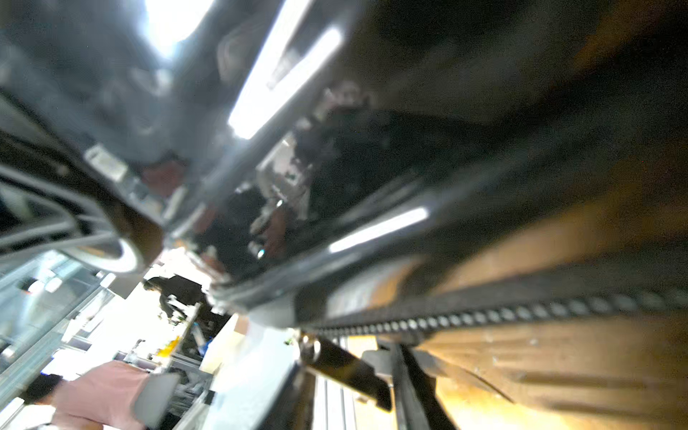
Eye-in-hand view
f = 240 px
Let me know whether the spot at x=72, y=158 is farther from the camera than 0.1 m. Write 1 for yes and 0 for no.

0

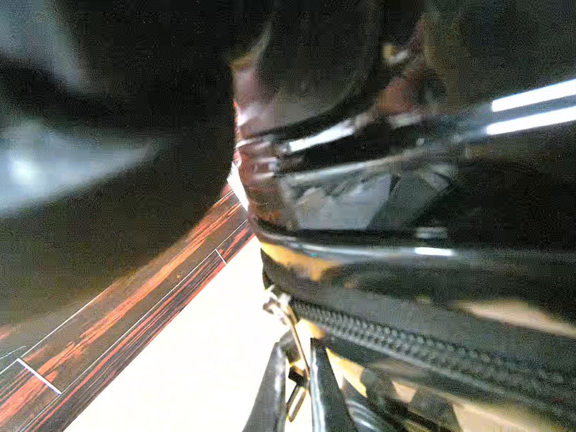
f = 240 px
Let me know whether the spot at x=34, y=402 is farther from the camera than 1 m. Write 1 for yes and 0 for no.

0

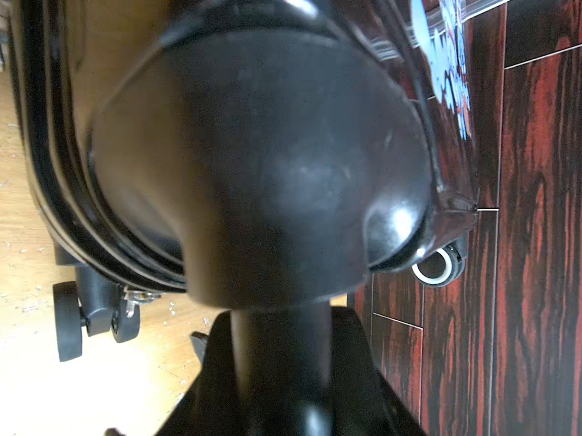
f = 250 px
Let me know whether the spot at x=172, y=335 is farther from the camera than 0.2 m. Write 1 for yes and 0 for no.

1

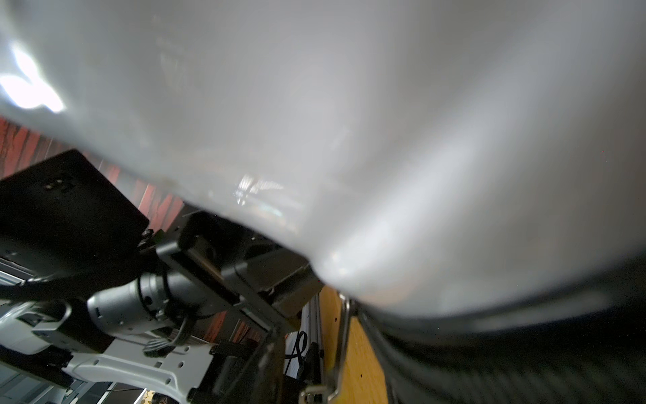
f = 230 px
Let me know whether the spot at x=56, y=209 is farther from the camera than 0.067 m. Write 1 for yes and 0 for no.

1

